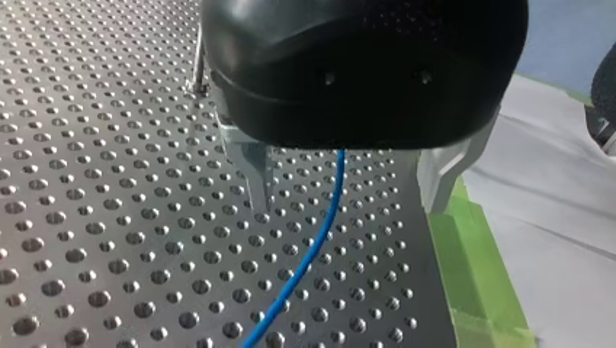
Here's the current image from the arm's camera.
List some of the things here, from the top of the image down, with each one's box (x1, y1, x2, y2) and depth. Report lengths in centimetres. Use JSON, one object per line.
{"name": "metal post", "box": [189, 23, 205, 94], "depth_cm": 36.1}
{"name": "green tape", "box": [516, 72, 593, 106], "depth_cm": 72.7}
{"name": "green tape", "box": [429, 180, 536, 348], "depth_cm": 25.8}

